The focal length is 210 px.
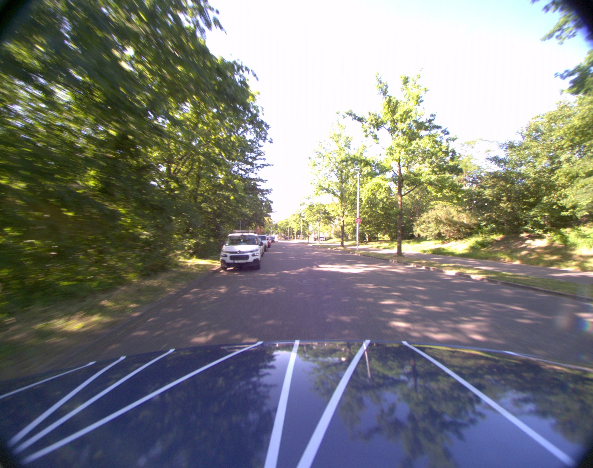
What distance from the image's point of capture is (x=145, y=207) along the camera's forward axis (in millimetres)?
5589

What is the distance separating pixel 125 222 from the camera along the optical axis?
18.4ft

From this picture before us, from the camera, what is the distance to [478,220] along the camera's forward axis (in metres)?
15.7

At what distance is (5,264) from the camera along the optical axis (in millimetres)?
3110

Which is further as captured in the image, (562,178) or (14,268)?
(562,178)

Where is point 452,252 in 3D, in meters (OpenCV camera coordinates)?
(13.39, 1.39, 18.00)

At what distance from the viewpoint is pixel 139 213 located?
19.7ft

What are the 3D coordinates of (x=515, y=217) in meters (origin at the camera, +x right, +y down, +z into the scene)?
(14.58, -1.26, 13.94)

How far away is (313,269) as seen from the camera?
430 inches

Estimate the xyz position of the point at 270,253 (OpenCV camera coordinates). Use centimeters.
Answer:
(-257, 166, 1993)

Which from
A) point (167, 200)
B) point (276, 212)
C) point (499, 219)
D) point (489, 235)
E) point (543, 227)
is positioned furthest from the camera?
point (276, 212)

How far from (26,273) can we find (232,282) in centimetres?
482

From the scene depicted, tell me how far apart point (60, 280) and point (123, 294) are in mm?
1305

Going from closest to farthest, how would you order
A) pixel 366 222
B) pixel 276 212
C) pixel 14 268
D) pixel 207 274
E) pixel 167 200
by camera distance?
pixel 14 268
pixel 167 200
pixel 207 274
pixel 366 222
pixel 276 212

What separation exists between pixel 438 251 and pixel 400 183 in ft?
29.6

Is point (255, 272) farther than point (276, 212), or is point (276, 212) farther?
point (276, 212)

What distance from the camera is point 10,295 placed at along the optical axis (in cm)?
387

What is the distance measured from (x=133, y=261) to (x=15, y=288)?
300cm

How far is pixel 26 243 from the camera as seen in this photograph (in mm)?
3393

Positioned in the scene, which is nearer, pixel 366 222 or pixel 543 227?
pixel 543 227

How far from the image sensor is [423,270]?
11311 millimetres

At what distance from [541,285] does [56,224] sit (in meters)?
15.0

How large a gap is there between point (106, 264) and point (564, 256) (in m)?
20.3
